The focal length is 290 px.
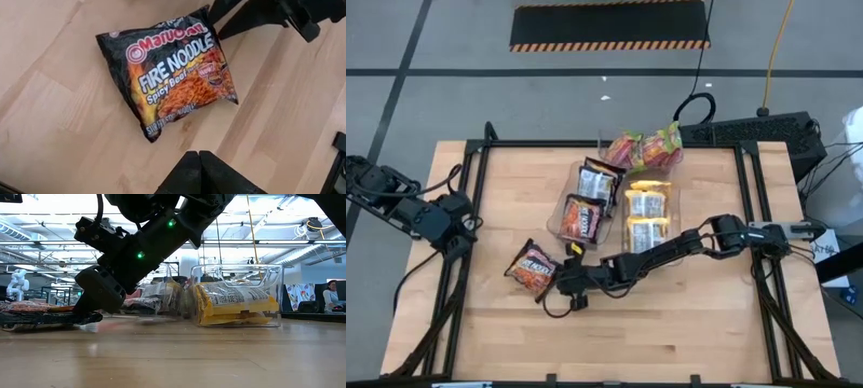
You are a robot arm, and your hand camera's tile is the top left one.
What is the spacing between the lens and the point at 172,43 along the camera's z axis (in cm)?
33.1

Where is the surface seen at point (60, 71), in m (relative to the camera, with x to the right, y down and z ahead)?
(-0.123, -0.028, 0.319)

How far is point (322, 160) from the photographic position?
428mm

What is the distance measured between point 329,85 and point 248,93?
145 mm

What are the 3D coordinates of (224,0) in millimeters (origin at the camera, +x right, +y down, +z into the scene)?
(57, -107, 327)

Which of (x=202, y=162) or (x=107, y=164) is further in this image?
(x=107, y=164)

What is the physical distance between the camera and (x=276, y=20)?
0.336 metres

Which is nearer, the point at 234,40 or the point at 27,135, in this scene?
the point at 27,135

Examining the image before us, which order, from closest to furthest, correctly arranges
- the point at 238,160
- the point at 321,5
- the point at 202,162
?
the point at 202,162, the point at 321,5, the point at 238,160

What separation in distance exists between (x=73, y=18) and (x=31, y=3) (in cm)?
4.5

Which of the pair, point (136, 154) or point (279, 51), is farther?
point (279, 51)

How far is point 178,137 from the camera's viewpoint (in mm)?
358

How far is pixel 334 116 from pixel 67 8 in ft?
1.329

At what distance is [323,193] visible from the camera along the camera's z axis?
0.425m

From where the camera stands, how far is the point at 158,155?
1.142 feet

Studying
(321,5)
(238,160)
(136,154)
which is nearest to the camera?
(321,5)

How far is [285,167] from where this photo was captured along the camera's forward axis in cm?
40.6

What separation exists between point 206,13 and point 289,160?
237 millimetres

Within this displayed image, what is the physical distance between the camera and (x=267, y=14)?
1.089 feet

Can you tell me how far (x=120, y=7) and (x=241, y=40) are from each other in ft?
0.541

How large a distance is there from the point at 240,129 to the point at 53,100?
236 mm

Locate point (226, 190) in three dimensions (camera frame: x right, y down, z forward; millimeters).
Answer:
(13, 23, 69)

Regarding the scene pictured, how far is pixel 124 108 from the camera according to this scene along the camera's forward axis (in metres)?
0.339
